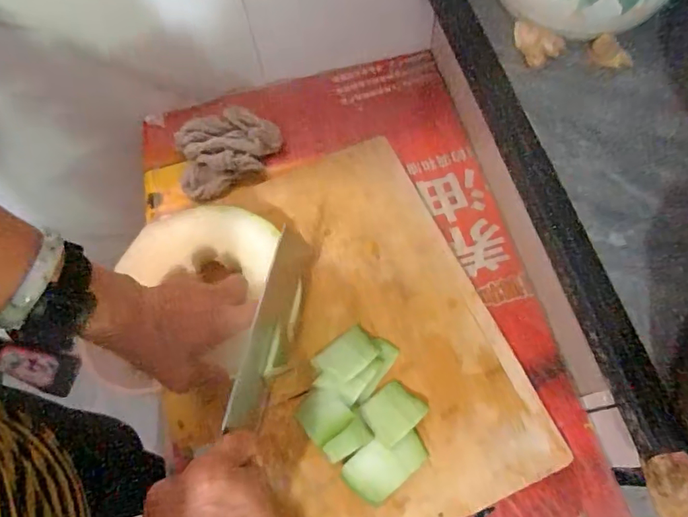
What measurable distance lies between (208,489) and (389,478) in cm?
18.7

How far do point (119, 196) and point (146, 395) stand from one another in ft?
1.321

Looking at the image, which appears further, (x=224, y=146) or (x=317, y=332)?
(x=224, y=146)

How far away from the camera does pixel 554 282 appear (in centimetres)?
51.8

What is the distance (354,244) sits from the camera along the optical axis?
0.525 meters

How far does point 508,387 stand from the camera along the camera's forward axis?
0.458m

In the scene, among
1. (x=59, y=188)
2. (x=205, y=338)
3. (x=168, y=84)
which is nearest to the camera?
(x=205, y=338)

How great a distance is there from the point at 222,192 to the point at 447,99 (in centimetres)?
31.2

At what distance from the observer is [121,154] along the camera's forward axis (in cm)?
70.6

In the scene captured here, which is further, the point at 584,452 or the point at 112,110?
the point at 112,110

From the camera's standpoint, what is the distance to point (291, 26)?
0.573 m

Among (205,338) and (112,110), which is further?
(112,110)

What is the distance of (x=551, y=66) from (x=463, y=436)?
36.2cm

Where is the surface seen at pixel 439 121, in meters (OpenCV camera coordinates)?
(0.122, -0.176, 0.609)

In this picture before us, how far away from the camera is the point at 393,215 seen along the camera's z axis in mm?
530

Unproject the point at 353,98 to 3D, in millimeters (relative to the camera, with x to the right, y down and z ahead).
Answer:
(13, -213, 633)

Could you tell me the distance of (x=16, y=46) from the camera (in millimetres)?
503

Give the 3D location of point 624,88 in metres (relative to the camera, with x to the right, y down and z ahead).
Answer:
(0.261, -0.158, 0.441)

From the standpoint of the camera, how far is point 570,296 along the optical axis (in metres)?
0.386

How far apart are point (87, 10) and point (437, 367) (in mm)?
511

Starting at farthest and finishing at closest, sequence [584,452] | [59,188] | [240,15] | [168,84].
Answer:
[59,188] → [168,84] → [240,15] → [584,452]

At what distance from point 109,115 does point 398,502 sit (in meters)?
0.587

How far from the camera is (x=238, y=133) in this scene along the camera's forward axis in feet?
1.867
